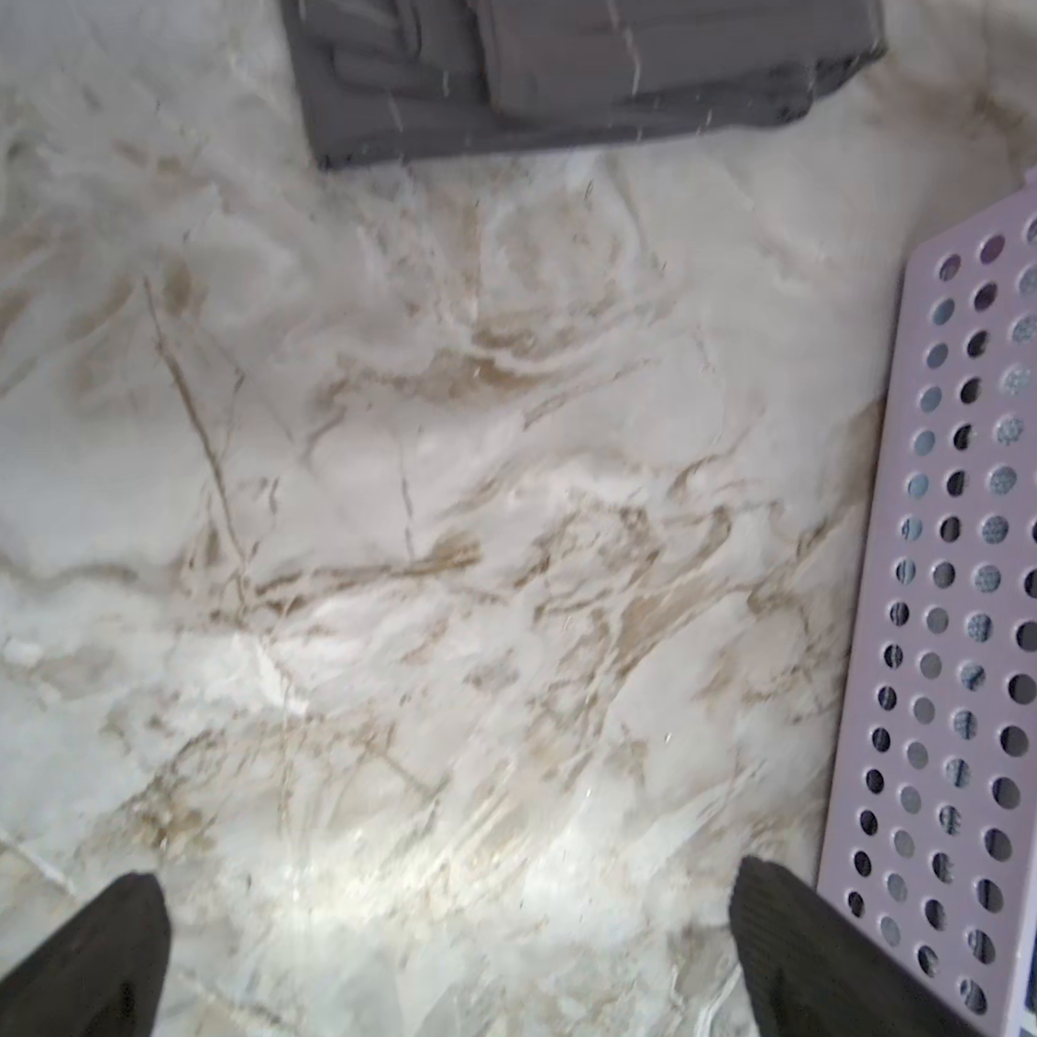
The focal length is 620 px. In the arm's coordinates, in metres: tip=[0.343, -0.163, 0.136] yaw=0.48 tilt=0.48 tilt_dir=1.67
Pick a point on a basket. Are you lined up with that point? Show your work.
Basket: at (1014, 323)
Where the gripper would land: (385, 687)
Gap right in the picture: about 0.196 m
Gap up in the picture: about 0.113 m
Picture right, in the arm's axes = (cos(yaw), sin(yaw)) = (cos(0.48), sin(0.48)) = (0.887, 0.462)
Picture up, in the arm's axes = (-sin(yaw), cos(yaw)) = (-0.462, 0.887)
Move = gap right * picture right + gap up * picture up = 0.196 * (0.887, 0.462) + 0.113 * (-0.462, 0.887) = (0.122, 0.191) m
Target = tip + move = (0.343, -0.163) + (0.122, 0.191) = (0.465, 0.028) m
Length of the move = sqrt(0.122^2 + 0.191^2) = 0.227 m
Lined up (within 0.02 m)? 0.227 >= 0.02, so no
